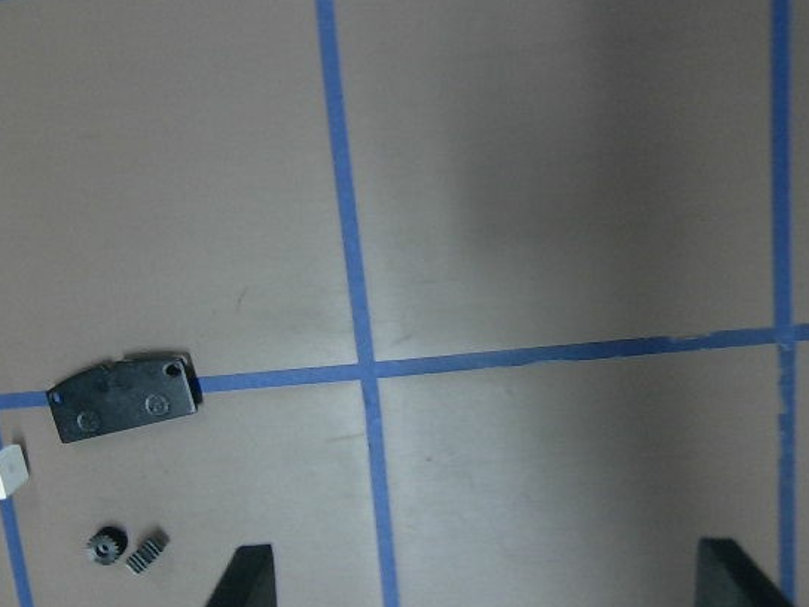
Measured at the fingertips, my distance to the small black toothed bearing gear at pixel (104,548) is 361 millimeters.
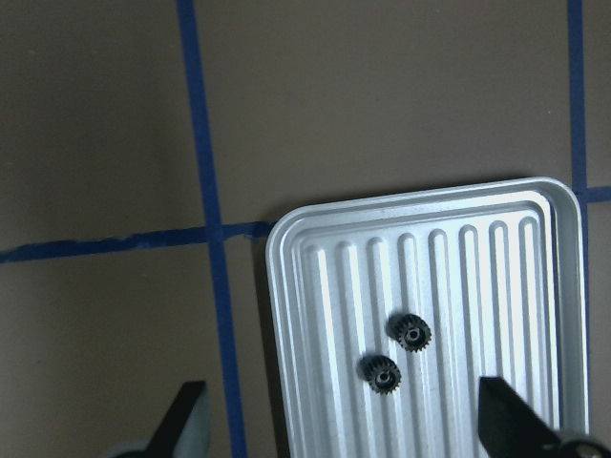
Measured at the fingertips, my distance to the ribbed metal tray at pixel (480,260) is 170 millimeters.
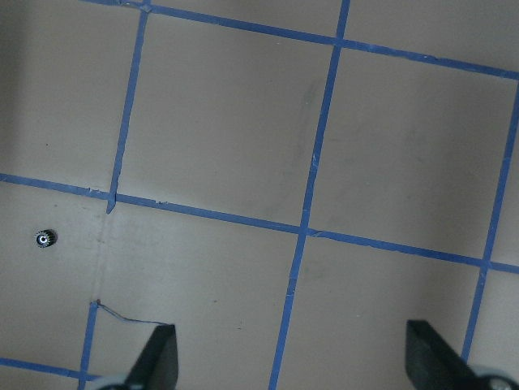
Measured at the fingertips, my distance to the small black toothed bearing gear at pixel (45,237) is 427 millimeters.
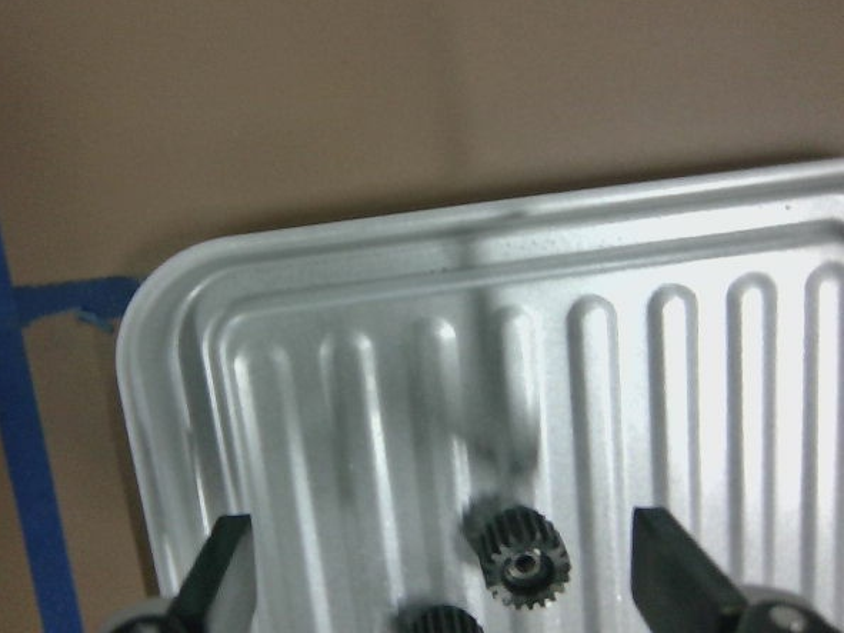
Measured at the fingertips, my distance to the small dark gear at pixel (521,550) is 23 millimeters.
